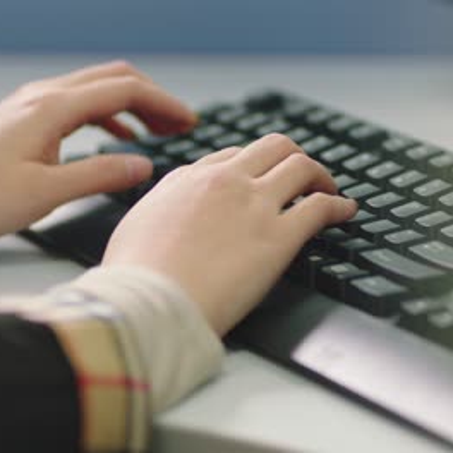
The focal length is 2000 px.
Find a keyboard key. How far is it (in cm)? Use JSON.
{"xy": [402, 268], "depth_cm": 98.8}
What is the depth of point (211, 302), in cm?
97.8
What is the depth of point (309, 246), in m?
1.040
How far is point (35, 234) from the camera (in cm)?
112.9
